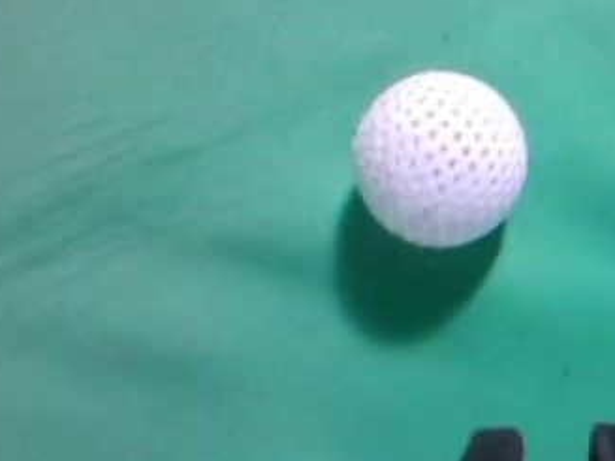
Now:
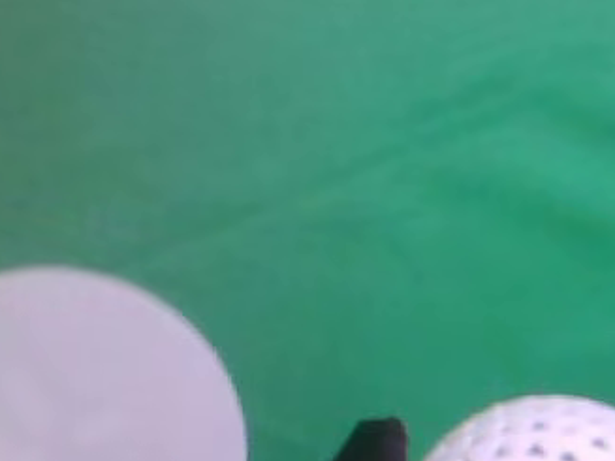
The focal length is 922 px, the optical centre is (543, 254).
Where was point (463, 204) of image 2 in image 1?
[9, 396]
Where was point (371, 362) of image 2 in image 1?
out of view
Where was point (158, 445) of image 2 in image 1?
out of view
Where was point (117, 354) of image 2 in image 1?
out of view
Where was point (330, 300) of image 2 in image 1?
out of view
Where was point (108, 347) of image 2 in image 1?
out of view
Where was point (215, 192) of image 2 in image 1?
out of view
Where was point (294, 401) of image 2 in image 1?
out of view
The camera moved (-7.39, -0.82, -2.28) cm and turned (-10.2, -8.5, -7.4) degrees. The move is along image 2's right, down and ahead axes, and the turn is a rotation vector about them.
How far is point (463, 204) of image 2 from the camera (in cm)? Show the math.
Same point in image 1: (9, 396)
Lens distortion: too large to triangulate
Depth by eye: about 27.4 cm
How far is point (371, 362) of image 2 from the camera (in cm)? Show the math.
Same point in image 1: out of view, so can't triangulate
Depth by eye: about 28.5 cm
